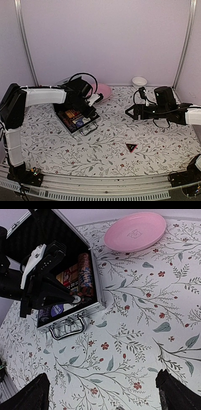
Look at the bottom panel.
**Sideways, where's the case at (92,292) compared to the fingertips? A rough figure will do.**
About 2 cm to the left, I think.

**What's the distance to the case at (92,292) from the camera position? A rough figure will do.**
It's 32 cm away.

